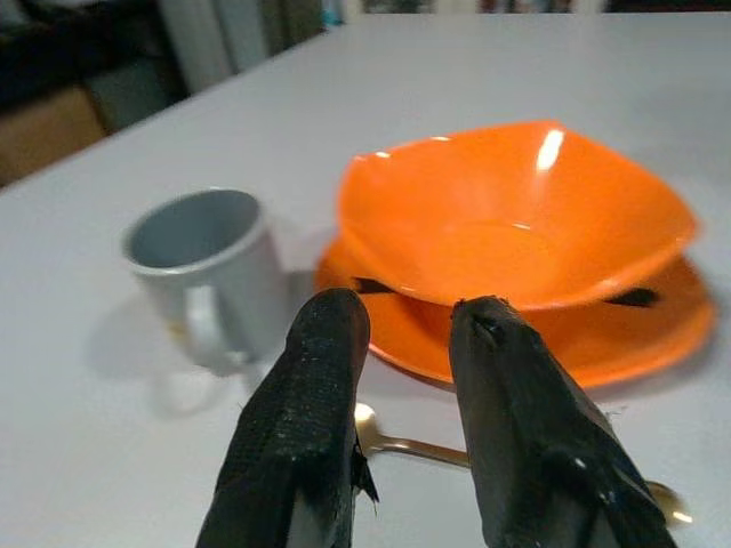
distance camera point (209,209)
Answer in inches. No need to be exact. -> About 11 inches.
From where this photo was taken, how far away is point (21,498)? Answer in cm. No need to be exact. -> The camera is 23 centimeters from point (21,498).
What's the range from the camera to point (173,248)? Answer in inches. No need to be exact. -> Looks like 11 inches.
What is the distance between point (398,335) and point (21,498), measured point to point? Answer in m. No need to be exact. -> Straight line: 0.20 meters.
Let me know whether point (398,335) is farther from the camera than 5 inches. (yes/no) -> yes
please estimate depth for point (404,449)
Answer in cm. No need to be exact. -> 22 centimeters.
